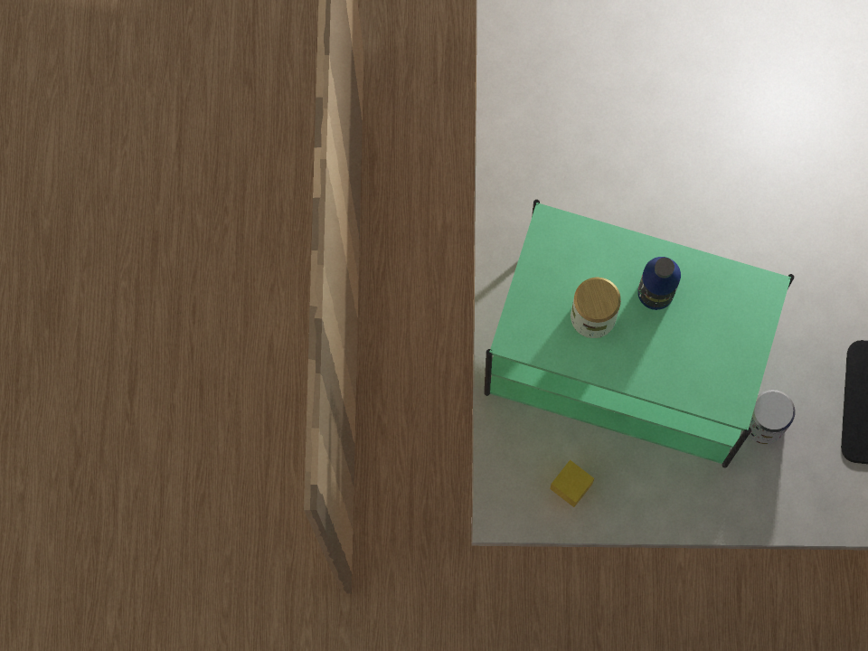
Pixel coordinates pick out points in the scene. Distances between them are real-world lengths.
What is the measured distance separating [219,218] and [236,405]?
1.346ft

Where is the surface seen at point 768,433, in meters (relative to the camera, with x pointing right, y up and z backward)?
(0.569, -0.184, -3.502)

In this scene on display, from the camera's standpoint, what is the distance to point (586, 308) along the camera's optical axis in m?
3.232

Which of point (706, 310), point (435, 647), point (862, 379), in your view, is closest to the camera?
point (706, 310)

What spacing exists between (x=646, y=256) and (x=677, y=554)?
101.2cm

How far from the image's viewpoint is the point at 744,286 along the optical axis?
3.352 meters

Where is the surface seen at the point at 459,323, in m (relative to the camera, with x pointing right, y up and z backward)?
(0.054, 0.005, -4.311)

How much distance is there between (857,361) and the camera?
3.615 metres

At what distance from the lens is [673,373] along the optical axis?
10.881 feet

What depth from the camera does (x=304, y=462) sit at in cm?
424.1

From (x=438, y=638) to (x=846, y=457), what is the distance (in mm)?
997

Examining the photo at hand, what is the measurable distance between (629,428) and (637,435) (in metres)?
0.019

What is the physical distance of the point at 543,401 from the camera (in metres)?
3.600

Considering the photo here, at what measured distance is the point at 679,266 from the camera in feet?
11.029

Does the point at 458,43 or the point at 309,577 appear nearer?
the point at 309,577

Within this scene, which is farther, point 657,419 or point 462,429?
point 462,429

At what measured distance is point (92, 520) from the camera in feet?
13.833
